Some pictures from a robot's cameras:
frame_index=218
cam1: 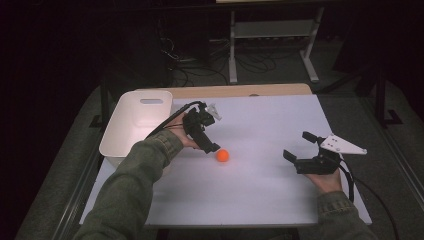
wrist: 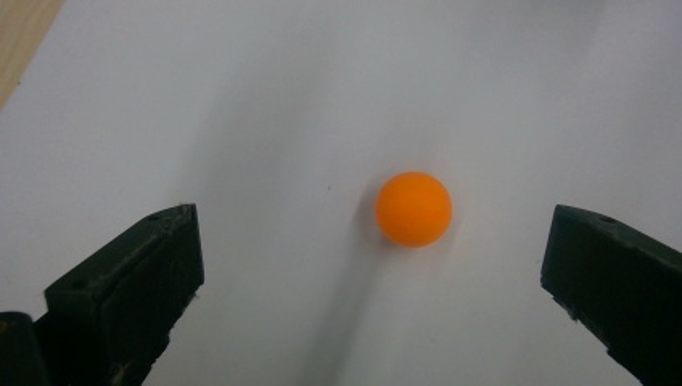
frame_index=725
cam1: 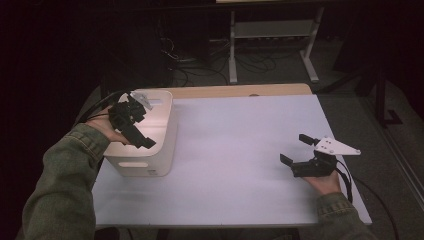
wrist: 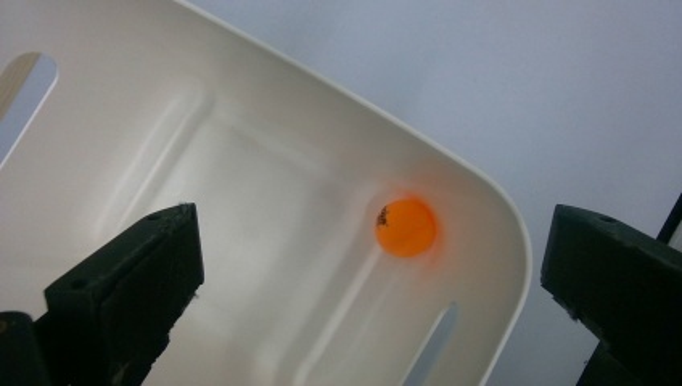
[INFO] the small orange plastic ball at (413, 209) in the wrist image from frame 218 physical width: 4.0 cm.
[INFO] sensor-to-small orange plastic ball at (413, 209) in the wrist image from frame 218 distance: 17.7 cm.
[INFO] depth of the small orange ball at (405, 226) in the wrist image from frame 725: 26.3 cm.
